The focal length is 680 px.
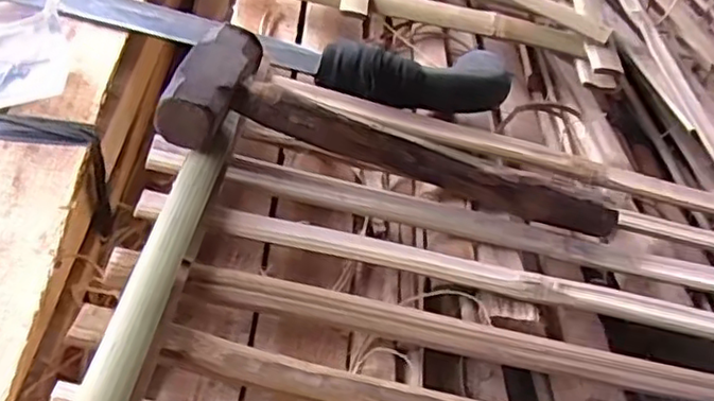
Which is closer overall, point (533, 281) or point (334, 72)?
point (533, 281)

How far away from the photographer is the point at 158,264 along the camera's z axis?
0.315 m

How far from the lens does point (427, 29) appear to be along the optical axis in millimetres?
553

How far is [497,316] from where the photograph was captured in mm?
369

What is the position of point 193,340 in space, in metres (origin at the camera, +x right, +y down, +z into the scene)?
(-0.073, 0.063, 0.310)

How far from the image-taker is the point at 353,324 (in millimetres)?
340

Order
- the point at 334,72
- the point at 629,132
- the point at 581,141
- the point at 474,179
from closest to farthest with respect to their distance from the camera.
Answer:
the point at 474,179
the point at 334,72
the point at 581,141
the point at 629,132

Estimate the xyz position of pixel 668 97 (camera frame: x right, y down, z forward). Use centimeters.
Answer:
(27.4, -9.1, 58.2)

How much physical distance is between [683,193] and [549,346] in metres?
0.200

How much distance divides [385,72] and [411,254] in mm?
142

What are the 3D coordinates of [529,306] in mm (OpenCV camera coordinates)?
(96, 58, 371)

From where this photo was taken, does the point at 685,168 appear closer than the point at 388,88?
No

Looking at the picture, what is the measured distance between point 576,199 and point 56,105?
318mm

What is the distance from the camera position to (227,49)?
38.4cm

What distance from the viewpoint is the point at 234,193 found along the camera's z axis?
0.387 metres

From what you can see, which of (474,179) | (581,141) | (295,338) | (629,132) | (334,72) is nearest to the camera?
(295,338)

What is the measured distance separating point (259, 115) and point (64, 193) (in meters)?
0.112

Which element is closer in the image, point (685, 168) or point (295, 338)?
point (295, 338)

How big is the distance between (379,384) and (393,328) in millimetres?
32

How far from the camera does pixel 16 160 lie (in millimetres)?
379

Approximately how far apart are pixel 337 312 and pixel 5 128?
0.219 m

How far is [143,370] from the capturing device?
0.288 metres

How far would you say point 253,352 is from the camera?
0.314 meters
